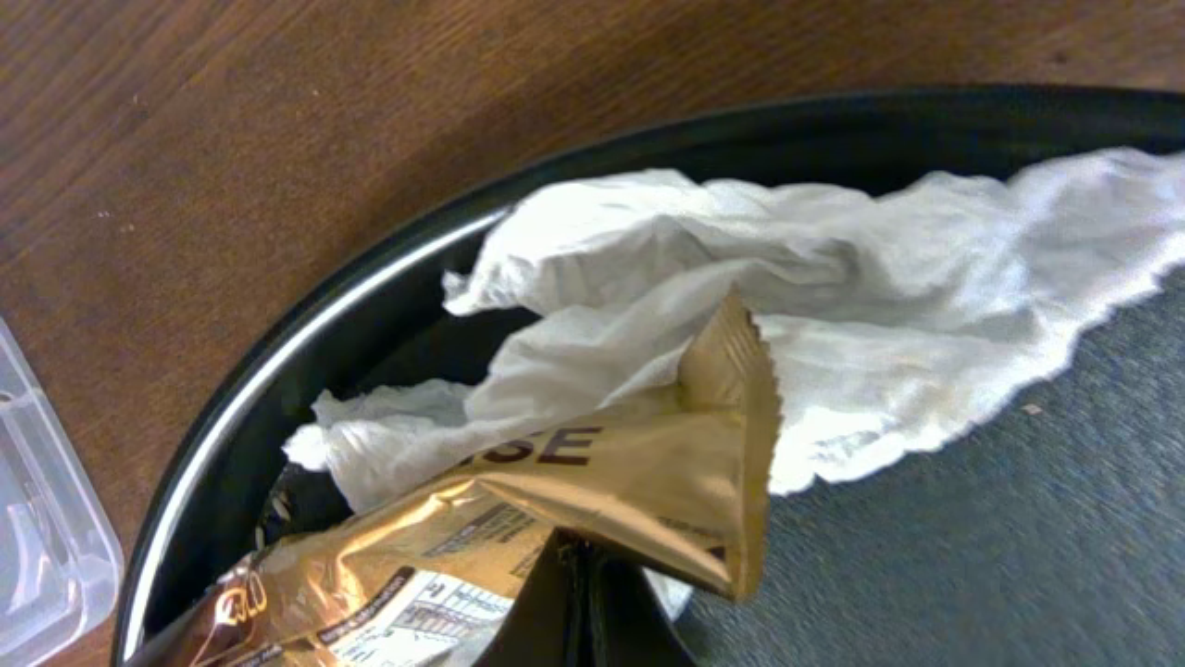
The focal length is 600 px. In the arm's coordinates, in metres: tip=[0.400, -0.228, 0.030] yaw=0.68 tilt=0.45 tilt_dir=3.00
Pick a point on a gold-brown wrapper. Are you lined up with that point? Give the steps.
Gold-brown wrapper: at (643, 475)
Spot straight below the gripper: (638, 476)
Offset right in the picture ≈ 0.012 m
Offset up in the picture ≈ 0.020 m
Picture right, in the arm's axes = (cos(yaw), sin(yaw)) = (cos(0.68), sin(0.68)) = (0.778, 0.629)
Picture up, in the arm's axes = (-sin(yaw), cos(yaw)) = (-0.629, 0.778)
Move = offset right · picture right + offset up · picture up = 0.012 · (0.778, 0.629) + 0.020 · (-0.629, 0.778) = (-0.003, 0.023) m
Target = tip + move = (0.400, -0.228) + (-0.003, 0.023) = (0.397, -0.205) m
Length of the move = √((-0.003)² + 0.023²) = 0.023 m
Lined up (within 0.02 m)? 0.023 ≥ 0.02, so no
